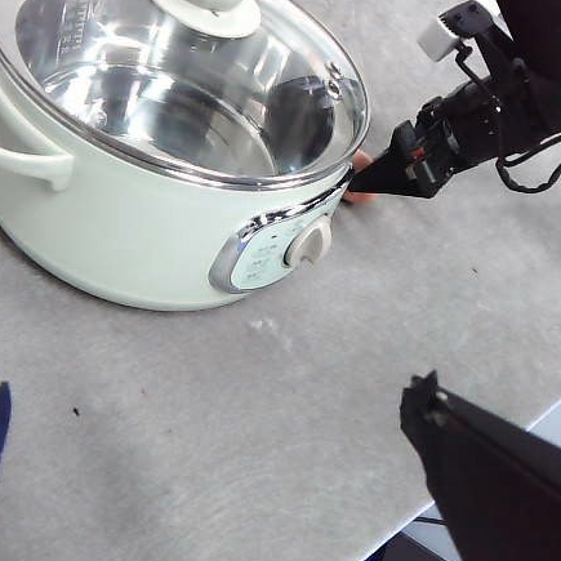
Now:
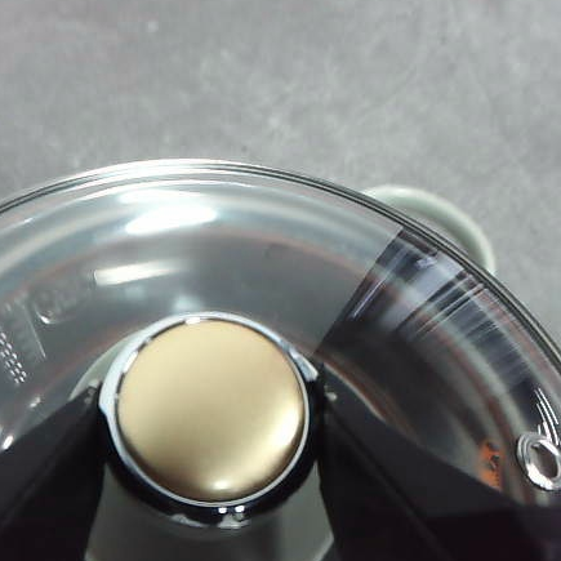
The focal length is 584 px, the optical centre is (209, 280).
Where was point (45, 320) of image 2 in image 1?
out of view
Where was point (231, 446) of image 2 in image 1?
out of view
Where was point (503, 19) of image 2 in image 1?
[382, 27]
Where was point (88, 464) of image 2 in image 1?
on the gripper
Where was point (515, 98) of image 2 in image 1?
[378, 65]
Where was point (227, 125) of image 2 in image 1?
hidden
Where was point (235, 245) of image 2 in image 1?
out of view
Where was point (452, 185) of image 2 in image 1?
hidden
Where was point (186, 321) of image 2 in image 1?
out of view
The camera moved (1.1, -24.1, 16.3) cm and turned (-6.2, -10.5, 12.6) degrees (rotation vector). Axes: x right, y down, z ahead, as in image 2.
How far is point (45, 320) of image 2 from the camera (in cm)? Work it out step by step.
Same point in image 1: out of view, so can't triangulate
Depth by eye ≈ 19.0 cm
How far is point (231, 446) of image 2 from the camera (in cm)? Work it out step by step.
Same point in image 1: out of view, so can't triangulate
Depth by eye ≈ 10.6 cm
